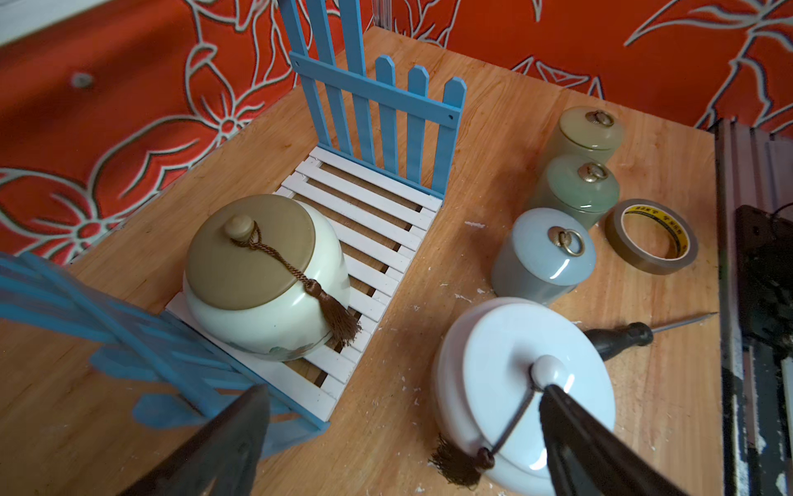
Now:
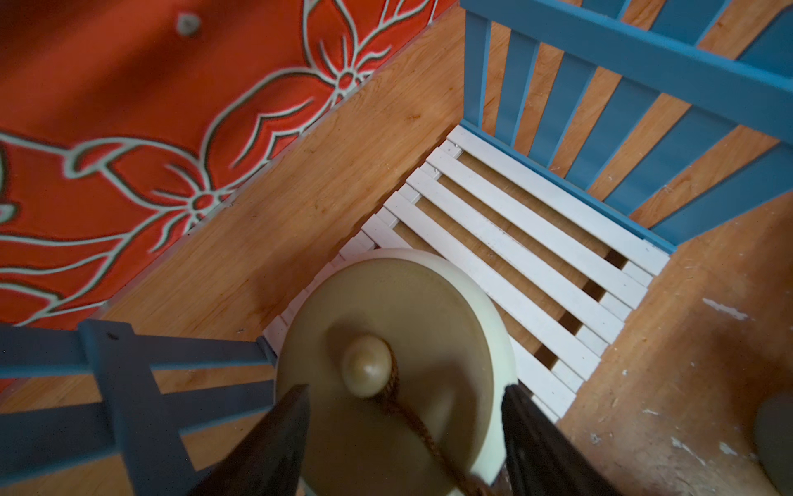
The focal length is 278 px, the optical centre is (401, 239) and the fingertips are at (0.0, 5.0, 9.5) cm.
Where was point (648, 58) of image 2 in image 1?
[380, 92]
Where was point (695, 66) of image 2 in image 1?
[395, 94]
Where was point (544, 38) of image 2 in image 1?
[340, 86]
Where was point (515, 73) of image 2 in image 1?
[335, 108]
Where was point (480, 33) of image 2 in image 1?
[311, 86]
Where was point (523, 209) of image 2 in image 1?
[366, 191]
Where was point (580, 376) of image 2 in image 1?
[401, 272]
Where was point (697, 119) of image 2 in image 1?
[412, 119]
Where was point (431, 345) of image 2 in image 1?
[280, 221]
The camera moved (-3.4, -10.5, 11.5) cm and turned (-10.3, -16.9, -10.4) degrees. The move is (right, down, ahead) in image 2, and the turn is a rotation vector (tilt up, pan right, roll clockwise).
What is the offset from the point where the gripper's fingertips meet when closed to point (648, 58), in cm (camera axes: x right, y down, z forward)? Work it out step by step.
Match in image 1: (380, 92)
Lens distortion: small
With the camera's turn undone = (380, 92) rotated by (10.3, 16.9, 10.4) degrees = (503, 19)
Parallax in x = 503 − 648 = -145 px
Pixels from centre = 503 − 401 = 102 px
Depth = (focal length × move right − pixels from centre × move ahead) / parallax = (278 × (-3.4) − 102 × 11.5) / (-145) = (-945.2 − 1173) / (-145) = -2118.2 / (-145) = 14.6 cm
Right of the camera ≈ 13.0 cm
Down from the camera ≈ -8.9 cm
Offset = (right, down, depth) − fingertips = (13.0, -8.9, 14.6) − (0.0, 5.0, 9.5) = (13.0, -13.9, 5.1) cm
Would the fingertips close on that exact spot? no
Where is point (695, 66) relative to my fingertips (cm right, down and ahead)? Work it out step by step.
Match in image 1: (395, 94)
Lens distortion: small
With the camera's turn undone = (395, 94) rotated by (10.3, 16.9, 10.4) degrees = (521, 22)
Parallax in x = 521 − 695 = -174 px
Pixels from centre = 521 − 401 = 120 px
Depth = (focal length × move right − pixels from centre × move ahead) / parallax = (278 × (-3.4) − 120 × 11.5) / (-174) = (-945.2 − 1380) / (-174) = -2325.2 / (-174) = 13.4 cm
Right of the camera ≈ 14.3 cm
Down from the camera ≈ -7.9 cm
Offset = (right, down, depth) − fingertips = (14.3, -7.9, 13.4) − (0.0, 5.0, 9.5) = (14.3, -12.9, 3.9) cm
Would the fingertips close on that exact spot? no
